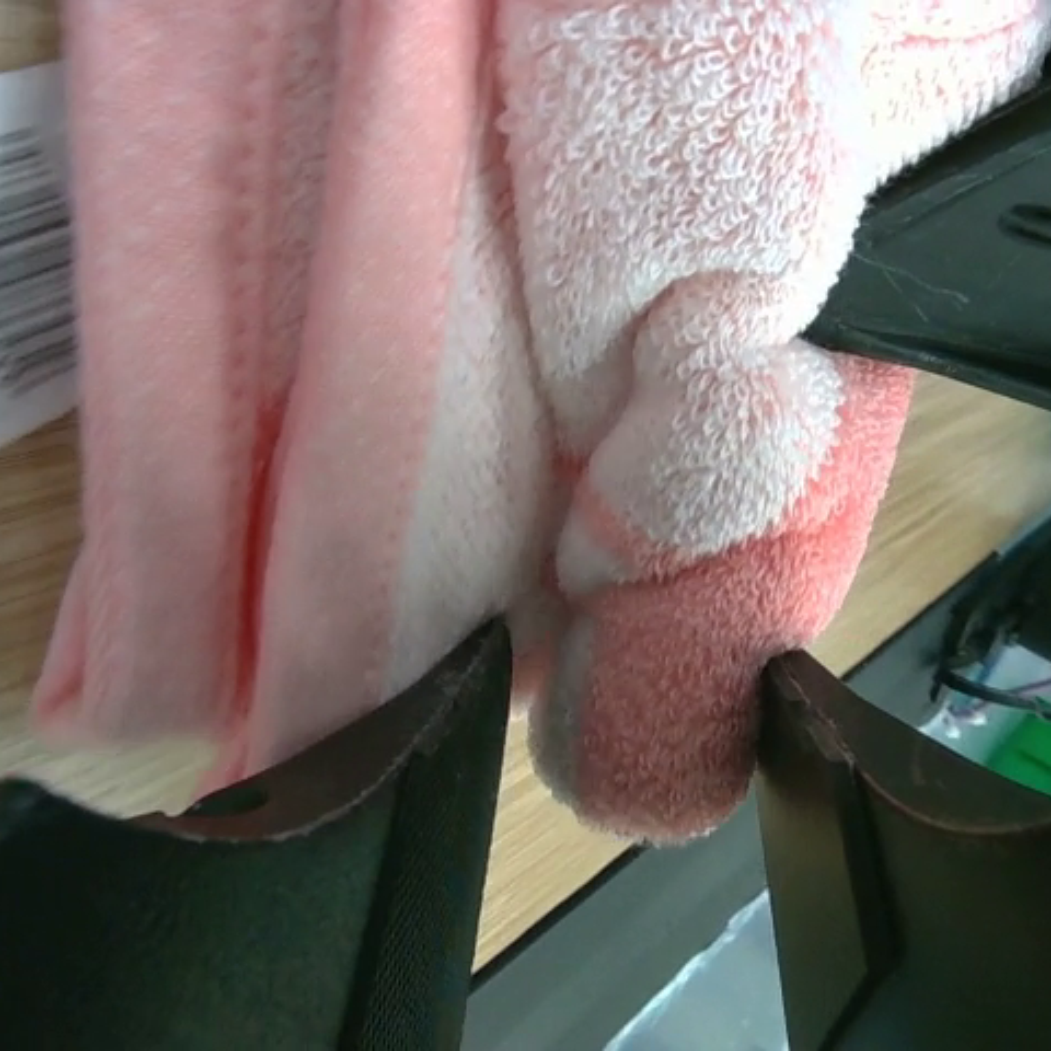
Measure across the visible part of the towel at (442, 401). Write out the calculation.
Physical size ≈ 10.6 cm
Opposite edges: (82, 386), (902, 422)
Size in pixels = √((902 - 82)² + (422 - 386)²) = 821 px
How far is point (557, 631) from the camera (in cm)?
13.7
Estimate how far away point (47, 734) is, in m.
0.103
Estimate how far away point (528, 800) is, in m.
0.203
